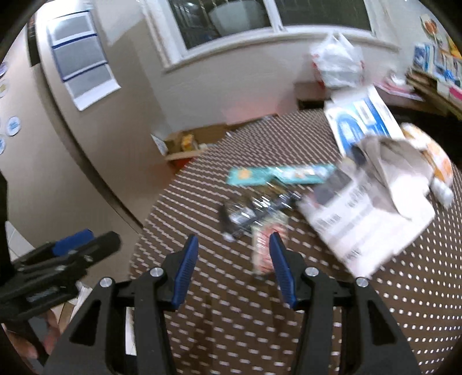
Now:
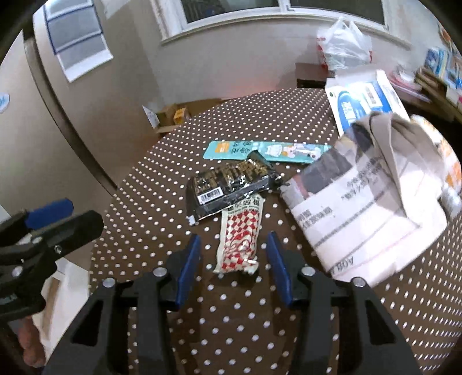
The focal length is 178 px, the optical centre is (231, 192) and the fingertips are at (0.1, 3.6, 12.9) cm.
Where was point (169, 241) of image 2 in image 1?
[207, 254]
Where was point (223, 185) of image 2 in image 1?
[250, 206]
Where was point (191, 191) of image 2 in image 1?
[225, 214]
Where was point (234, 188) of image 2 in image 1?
[259, 207]
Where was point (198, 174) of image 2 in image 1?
[229, 199]
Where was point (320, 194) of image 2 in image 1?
[329, 205]
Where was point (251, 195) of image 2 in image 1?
[275, 212]
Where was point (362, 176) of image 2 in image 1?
[361, 186]
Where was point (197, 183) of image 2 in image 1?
[229, 207]
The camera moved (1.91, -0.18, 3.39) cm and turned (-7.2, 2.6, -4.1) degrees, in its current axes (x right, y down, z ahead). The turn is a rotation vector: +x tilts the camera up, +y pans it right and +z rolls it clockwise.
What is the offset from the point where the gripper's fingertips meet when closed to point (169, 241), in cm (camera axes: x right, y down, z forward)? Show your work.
Match in image 1: (207, 254)
Lens distortion: too large to triangulate
Depth ≈ 14.1 cm
Right of the camera ≈ -5.3 cm
Down from the camera ≈ 4.1 cm
Offset = (right, down, depth) - fingertips = (-5.3, 4.1, 14.1) - (0.1, 3.6, 12.9) = (-5.4, 0.5, 1.2) cm
Between the fingers? no
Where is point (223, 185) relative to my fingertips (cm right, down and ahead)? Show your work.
Match in image 1: (250, 206)
Lens distortion: small
Corrected for the turn = (250, 206) rotated by (7.2, -2.6, 4.1) degrees = (242, 185)
Parallax in x = 242 - 223 = 19 px
Pixels from centre = 242 - 231 = 11 px
Depth = (focal length * move right - pixels from centre * move ahead) / parallax = (178 * 1.91 - 11 * 3.39) / 19 = (339.98 - 37.29) / 19 = 302.69 / 19 = 15.9 cm
Right of the camera = (x - centre x) * depth / focal length = (223 - 231) * 15.9 / 178 = -0.7 cm
Down from the camera = (y - centre y) * depth / focal length = (185 - 192) * 15.9 / 178 = -0.6 cm
Offset = (right, down, depth) - fingertips = (-0.7, -0.6, 15.9) - (0.1, 3.6, 12.9) = (-0.8, -4.2, 3.0) cm
Between the fingers? no
